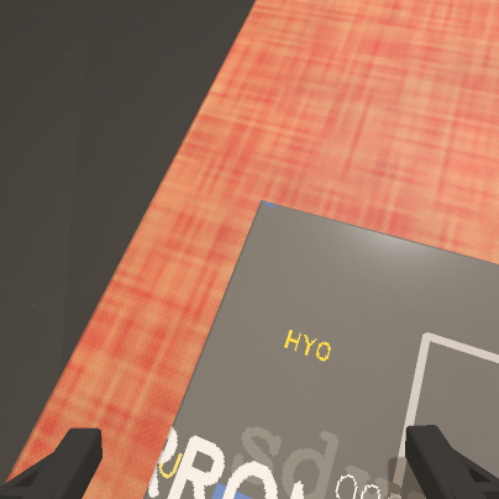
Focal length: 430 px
Q: how far are the fingertips from the spot at pixel (164, 266)? Measure in cm. A rough figure will do.
about 7 cm
